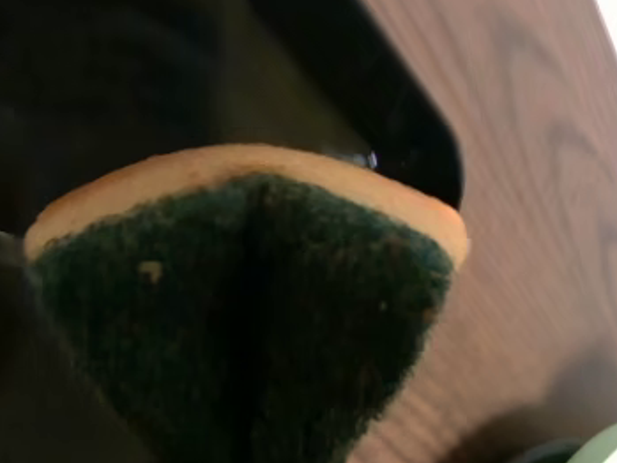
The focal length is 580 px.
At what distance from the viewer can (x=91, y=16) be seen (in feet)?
0.52

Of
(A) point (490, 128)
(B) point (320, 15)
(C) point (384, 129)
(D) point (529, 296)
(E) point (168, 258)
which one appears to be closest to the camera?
(E) point (168, 258)

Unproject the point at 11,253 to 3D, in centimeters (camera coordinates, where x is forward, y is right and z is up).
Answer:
(15.0, -8.2, -0.6)

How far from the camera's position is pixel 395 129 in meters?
0.22

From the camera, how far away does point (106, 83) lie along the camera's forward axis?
0.16 m

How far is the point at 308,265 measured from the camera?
0.07 meters

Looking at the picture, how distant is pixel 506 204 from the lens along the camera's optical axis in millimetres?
337

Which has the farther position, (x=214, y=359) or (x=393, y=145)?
(x=393, y=145)

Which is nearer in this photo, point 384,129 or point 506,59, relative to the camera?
point 384,129

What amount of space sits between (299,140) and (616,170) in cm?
31.9

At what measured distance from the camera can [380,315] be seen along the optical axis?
0.07 meters

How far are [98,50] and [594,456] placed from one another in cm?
36.0

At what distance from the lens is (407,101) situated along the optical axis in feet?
0.68

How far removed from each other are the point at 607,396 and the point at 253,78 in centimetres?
41.8

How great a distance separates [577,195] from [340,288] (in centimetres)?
37.6

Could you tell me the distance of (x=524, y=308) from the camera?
36.6 cm

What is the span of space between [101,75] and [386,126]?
0.352 ft

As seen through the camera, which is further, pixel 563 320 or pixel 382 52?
pixel 563 320

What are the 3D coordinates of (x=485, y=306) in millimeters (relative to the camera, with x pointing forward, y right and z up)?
(334, 97, -42)

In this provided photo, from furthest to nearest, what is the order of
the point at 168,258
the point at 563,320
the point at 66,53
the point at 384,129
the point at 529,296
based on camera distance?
1. the point at 563,320
2. the point at 529,296
3. the point at 384,129
4. the point at 66,53
5. the point at 168,258

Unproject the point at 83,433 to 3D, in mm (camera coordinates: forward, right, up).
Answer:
(170, -69, -62)

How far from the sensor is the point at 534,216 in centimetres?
36.2

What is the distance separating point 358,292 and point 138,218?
2.7cm
